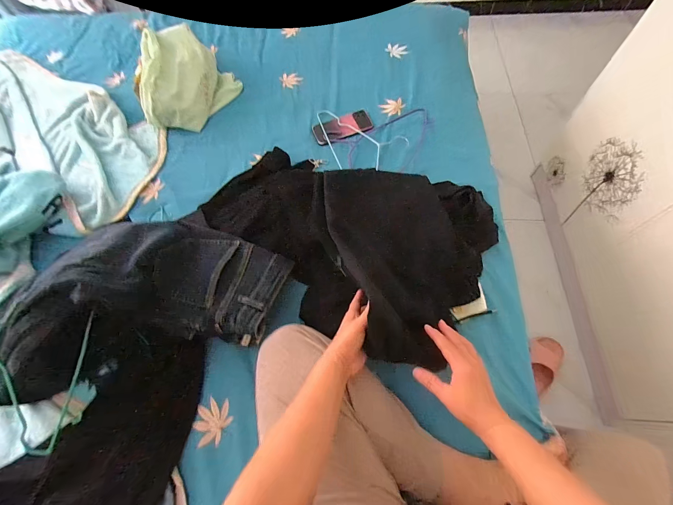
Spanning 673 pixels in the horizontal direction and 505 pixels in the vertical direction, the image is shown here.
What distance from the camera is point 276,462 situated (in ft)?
1.042

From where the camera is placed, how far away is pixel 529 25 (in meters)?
1.698

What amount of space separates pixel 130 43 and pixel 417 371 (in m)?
1.391

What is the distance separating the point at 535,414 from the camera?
523 mm

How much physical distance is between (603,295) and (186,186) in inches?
47.45

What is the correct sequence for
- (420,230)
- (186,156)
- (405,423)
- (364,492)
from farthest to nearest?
(186,156) > (420,230) > (405,423) > (364,492)

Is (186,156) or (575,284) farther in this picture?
(575,284)

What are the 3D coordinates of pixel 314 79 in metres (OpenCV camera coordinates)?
(-0.067, -0.538, 0.927)

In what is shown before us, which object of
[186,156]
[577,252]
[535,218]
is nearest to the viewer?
[186,156]

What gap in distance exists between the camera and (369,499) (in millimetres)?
402

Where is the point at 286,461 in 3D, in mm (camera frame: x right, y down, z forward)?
(-54, 225, 320)

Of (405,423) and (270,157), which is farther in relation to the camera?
(270,157)

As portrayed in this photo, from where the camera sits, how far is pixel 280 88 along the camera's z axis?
0.910 m

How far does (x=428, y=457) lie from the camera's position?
1.482ft

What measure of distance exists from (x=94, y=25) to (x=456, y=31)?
50.36 inches

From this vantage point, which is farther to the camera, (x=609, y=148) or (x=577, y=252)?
(x=577, y=252)

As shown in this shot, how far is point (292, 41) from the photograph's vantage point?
40.35 inches

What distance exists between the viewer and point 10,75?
0.974 metres

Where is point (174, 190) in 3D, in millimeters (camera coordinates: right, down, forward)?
(-426, -163, 783)

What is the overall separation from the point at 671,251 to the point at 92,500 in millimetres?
1272

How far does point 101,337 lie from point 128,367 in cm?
8.5

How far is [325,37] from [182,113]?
0.571m

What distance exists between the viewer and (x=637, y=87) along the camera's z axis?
0.823m
